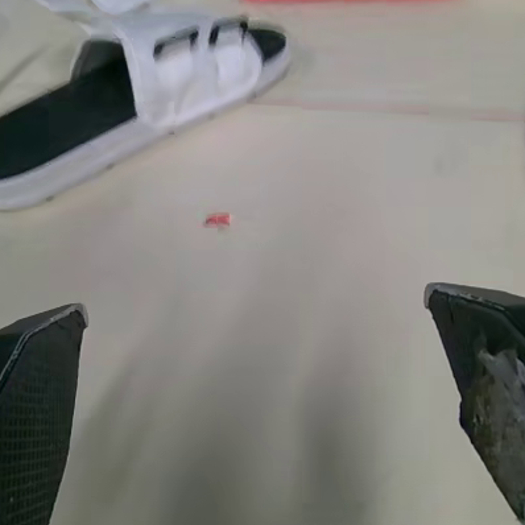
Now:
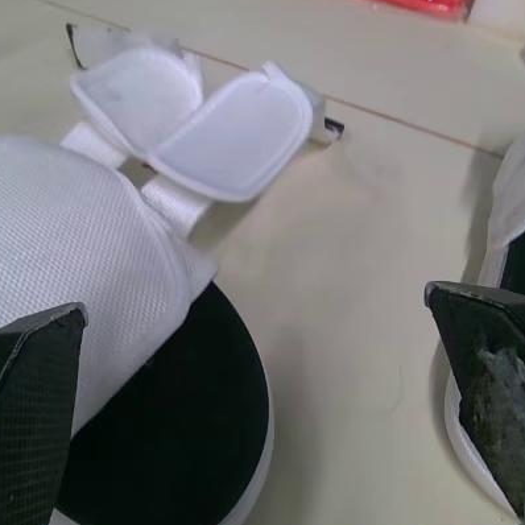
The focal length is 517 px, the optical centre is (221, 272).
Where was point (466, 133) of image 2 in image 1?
[510, 105]
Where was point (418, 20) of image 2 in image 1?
[426, 5]
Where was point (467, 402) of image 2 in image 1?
on the gripper
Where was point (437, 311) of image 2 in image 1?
on the gripper
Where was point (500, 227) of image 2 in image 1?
out of view
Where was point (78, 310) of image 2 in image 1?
on the gripper
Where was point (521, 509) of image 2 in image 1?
on the gripper
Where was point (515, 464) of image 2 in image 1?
on the gripper
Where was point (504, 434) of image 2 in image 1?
on the gripper
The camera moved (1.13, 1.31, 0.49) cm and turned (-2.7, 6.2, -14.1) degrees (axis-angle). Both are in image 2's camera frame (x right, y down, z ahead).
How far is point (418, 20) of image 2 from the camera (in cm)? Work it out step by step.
Match in image 1: (426, 5)
Lens distortion: small
With the camera's turn undone = (426, 5) rotated by (2.7, -6.2, 14.1) degrees = (428, 37)
Shift in y = 37 − 20 = 17 px
Pixels from centre = 37 − 272 = -235 px
Depth = (focal length × move down − pixels from centre × move ahead) ÷ shift = (517 × 1.31 − (-235) × 0.49) ÷ 17 = (677.27 − (-115.15)) ÷ 17 = 792.42 ÷ 17 = 46.6 cm
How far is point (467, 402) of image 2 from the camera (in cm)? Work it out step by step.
Match in image 1: it moves with the camera, so can't triangulate
Estimated depth ≈ 8.6 cm
